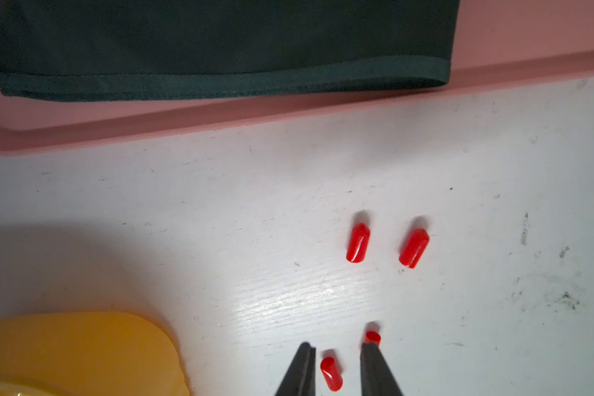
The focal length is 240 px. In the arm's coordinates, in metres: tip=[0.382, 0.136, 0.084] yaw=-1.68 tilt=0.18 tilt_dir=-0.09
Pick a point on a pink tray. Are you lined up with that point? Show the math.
Pink tray: pixel (521, 41)
Where the gripper would land: (335, 264)
Offset right in the image ≈ 0.094 m
Offset up in the image ≈ 0.121 m
Image right, in the arm's axes = (cos(yaw), sin(yaw)) = (cos(-1.68), sin(-1.68)) = (-0.109, -0.994)
Image up, in the arm's axes = (-sin(yaw), cos(yaw)) = (0.994, -0.109)
Move = offset right × image right + offset up × image up = 0.094 × (-0.109, -0.994) + 0.121 × (0.994, -0.109) = (0.110, -0.107) m
Goal = tip + move = (0.382, 0.136) + (0.110, -0.107) = (0.492, 0.029) m
Distance to move = √(0.110² + (-0.107)²) = 0.153 m
Lined up (within 0.02 m)? 0.153 ≥ 0.02, so no
